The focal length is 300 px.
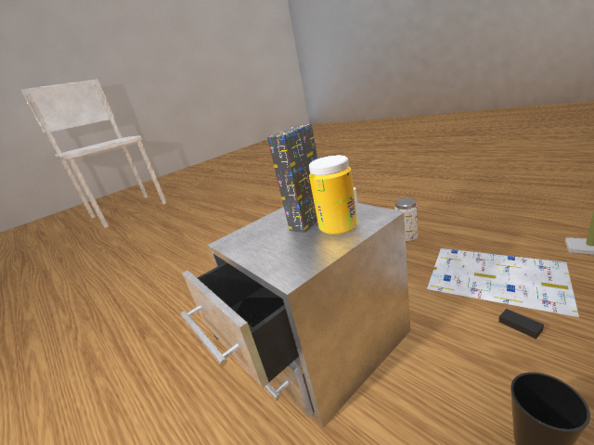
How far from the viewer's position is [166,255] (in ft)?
4.256

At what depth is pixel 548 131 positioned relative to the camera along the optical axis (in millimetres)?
1790

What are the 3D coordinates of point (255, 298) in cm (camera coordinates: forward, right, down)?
(62.4, -8.7, 15.9)

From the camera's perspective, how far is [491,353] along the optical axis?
58.7cm

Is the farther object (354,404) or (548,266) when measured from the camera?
(548,266)

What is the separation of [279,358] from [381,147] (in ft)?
6.737

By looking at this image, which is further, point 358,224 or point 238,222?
point 238,222

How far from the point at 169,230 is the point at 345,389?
1.302m

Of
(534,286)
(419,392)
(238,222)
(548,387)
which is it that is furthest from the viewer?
(238,222)

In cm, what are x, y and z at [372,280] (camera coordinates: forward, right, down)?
(53.1, 13.5, 10.4)

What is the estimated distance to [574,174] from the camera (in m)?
1.206

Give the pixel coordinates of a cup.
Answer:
(548, 409)

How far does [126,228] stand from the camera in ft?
5.700

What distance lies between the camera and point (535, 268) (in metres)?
0.774

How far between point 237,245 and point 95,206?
162.9 cm

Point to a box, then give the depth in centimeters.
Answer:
[295,174], 52.0 centimeters

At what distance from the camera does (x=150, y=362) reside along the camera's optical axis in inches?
29.42

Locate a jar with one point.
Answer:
(409,217)

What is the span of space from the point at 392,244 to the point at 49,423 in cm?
82.4

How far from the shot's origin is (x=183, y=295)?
3.252 ft
